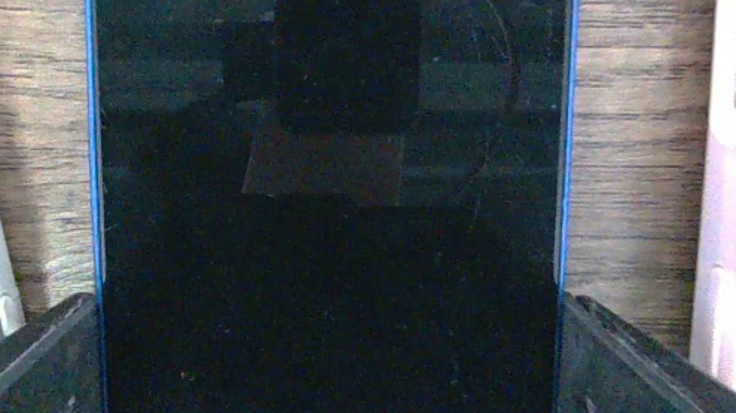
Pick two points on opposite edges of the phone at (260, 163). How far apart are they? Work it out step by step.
Real size: about 7.1 cm
Edges: (92, 164), (568, 162)
Size in pixels = sqrt((568 - 92)^2 + (164 - 162)^2) = 476 px
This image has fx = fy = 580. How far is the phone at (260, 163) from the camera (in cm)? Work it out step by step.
Depth = focal length * real size / size in pixels = 580 * 7.1 / 476 = 8.7 cm
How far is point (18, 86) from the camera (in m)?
0.093
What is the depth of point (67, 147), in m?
0.094
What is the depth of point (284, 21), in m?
0.084
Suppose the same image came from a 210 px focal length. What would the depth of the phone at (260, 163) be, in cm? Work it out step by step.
Depth = focal length * real size / size in pixels = 210 * 7.1 / 476 = 3.1 cm
